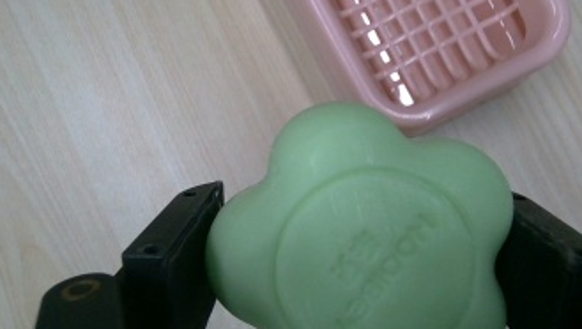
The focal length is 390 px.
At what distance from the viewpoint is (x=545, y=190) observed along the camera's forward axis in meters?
0.161

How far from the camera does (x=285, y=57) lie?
17.2 centimetres

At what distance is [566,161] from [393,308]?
0.142m

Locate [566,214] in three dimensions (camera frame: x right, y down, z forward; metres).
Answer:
(0.120, 0.022, 0.159)

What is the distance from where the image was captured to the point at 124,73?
17.6 centimetres

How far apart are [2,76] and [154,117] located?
0.236ft

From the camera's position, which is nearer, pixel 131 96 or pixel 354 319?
pixel 354 319

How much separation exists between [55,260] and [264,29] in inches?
5.38

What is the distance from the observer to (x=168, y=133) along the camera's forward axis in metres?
0.172

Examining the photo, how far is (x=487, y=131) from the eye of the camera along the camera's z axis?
16.4 centimetres

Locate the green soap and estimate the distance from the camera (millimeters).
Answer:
(359, 259), 66 millimeters

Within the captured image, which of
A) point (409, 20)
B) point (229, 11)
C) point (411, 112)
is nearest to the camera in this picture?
point (411, 112)

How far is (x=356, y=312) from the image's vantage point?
67 mm

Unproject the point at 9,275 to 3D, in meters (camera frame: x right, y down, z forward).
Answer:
(-0.122, 0.048, 0.171)

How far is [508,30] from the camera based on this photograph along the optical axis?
0.491 ft

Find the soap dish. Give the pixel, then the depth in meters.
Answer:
(428,27), 0.155 meters

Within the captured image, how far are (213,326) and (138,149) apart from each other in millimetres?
83

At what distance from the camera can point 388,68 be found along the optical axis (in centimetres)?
15.4

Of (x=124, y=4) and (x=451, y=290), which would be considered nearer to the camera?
(x=451, y=290)
